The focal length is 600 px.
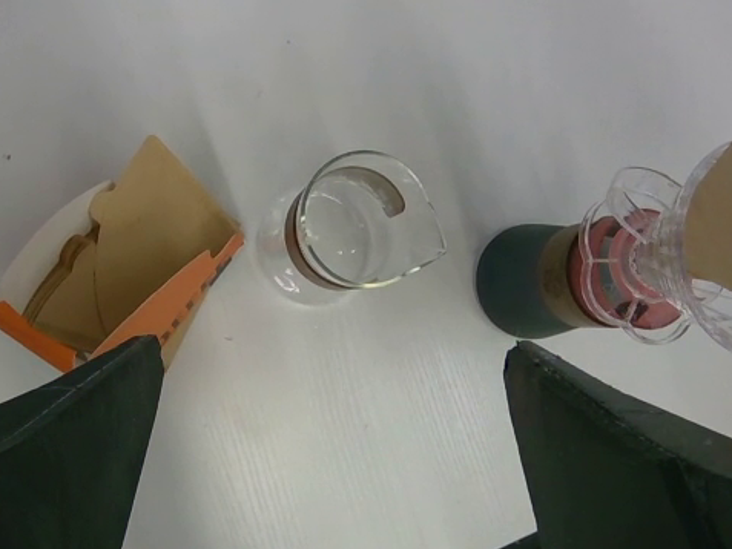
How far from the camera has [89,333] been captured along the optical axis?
1.119 feet

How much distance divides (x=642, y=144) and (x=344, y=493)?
383 millimetres

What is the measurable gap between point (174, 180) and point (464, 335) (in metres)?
0.247

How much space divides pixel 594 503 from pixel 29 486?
0.089 metres

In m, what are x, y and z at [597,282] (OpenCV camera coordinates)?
(0.133, 0.005, 0.355)

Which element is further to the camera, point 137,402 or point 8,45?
point 8,45

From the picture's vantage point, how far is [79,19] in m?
0.401

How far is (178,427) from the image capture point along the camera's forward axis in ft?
1.319

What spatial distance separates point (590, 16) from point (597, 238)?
0.880ft

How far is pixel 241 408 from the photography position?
0.415 metres

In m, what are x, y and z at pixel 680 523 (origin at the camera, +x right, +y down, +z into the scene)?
(0.039, 0.031, 0.076)

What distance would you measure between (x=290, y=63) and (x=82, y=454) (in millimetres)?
391

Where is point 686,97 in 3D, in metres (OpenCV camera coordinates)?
(0.283, -0.157, 0.548)

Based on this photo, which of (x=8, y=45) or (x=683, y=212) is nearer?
(x=683, y=212)

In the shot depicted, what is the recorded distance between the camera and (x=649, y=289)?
12.94 inches

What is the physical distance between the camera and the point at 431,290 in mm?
464

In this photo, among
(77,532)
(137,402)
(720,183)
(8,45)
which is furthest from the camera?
(8,45)

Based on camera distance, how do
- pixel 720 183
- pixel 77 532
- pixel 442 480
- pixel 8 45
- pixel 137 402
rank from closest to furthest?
pixel 77 532 < pixel 137 402 < pixel 720 183 < pixel 8 45 < pixel 442 480

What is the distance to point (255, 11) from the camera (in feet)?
1.438

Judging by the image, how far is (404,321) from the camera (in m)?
0.455

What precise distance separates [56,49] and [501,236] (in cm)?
34.9

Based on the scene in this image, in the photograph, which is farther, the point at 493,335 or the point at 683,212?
the point at 493,335

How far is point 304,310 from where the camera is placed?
0.434 m
